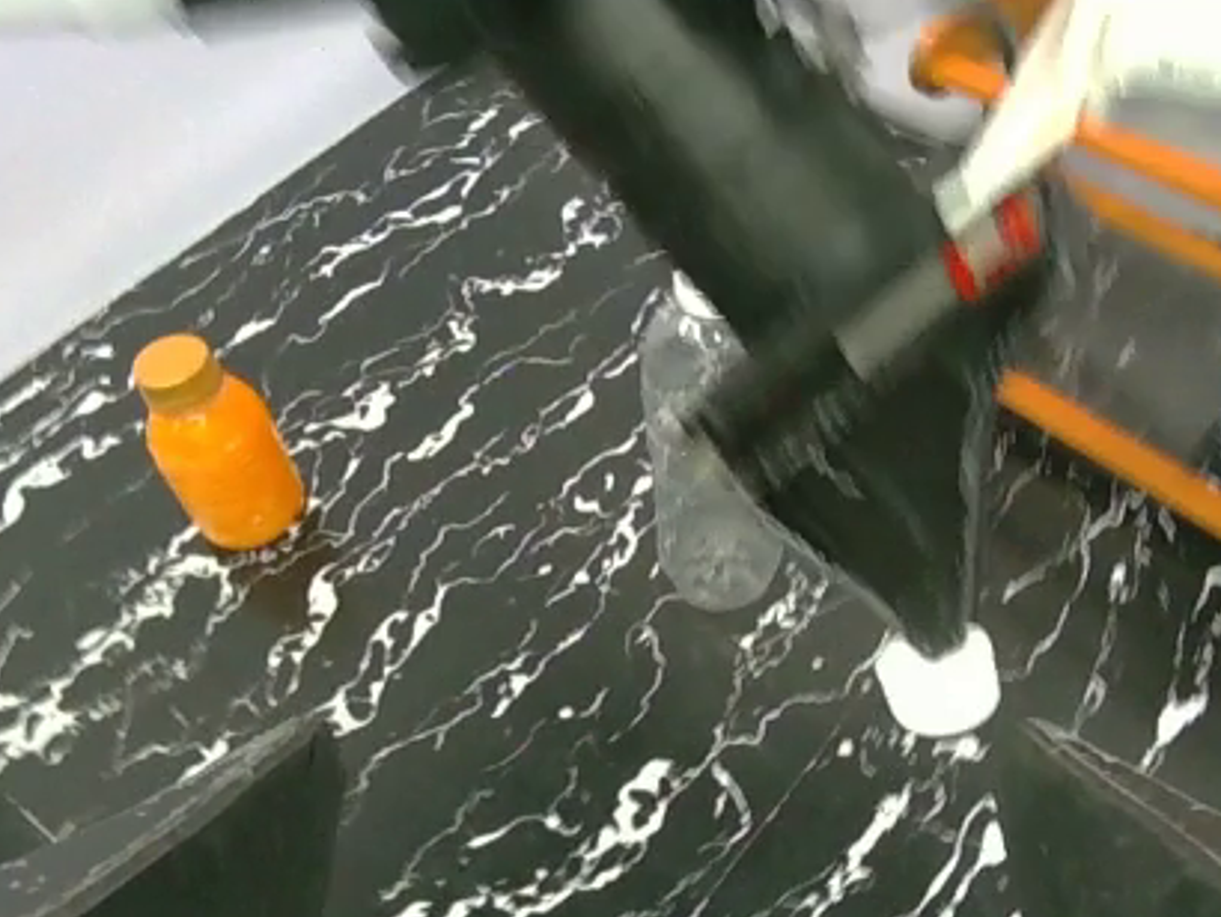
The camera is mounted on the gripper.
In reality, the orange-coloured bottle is 0.063 m wide.
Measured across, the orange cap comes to 0.039 m.
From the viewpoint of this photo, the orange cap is 0.574 m away.
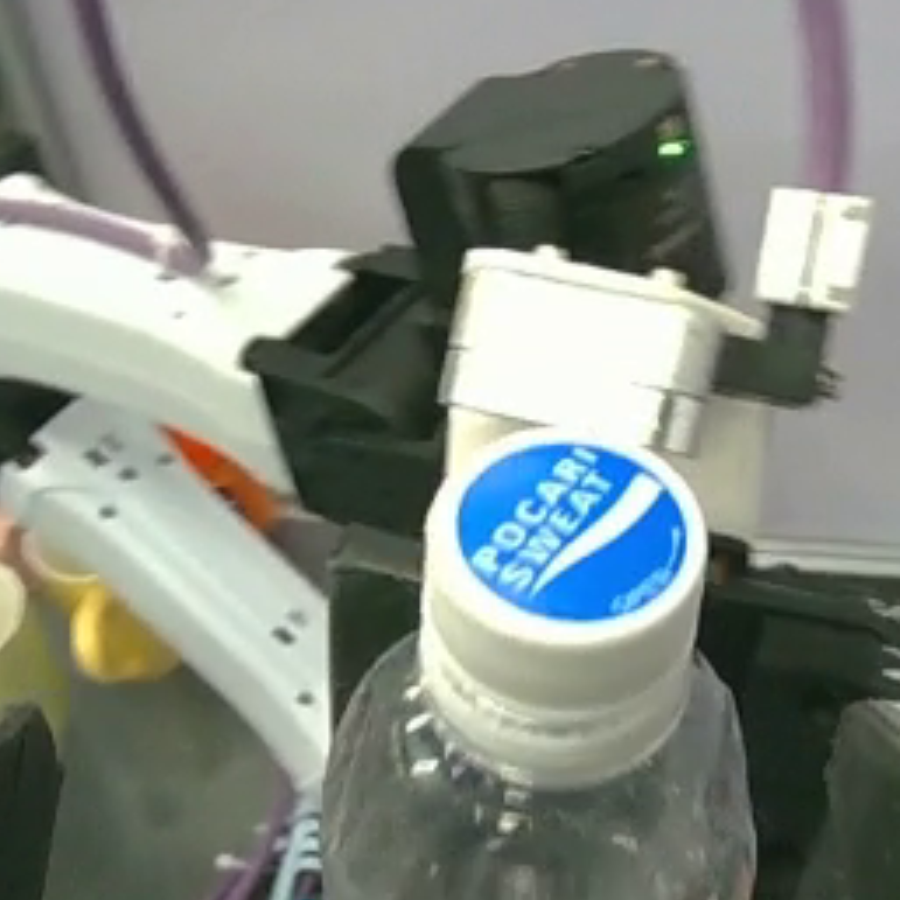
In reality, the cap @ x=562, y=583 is 0.028 m wide.
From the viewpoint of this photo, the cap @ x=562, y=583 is 0.137 m away.
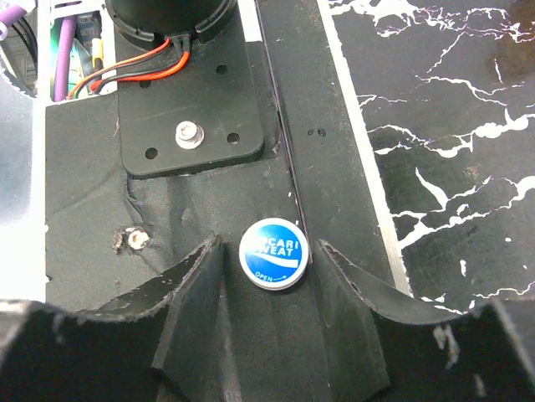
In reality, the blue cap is 0.028 m wide.
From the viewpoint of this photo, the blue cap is 0.136 m away.
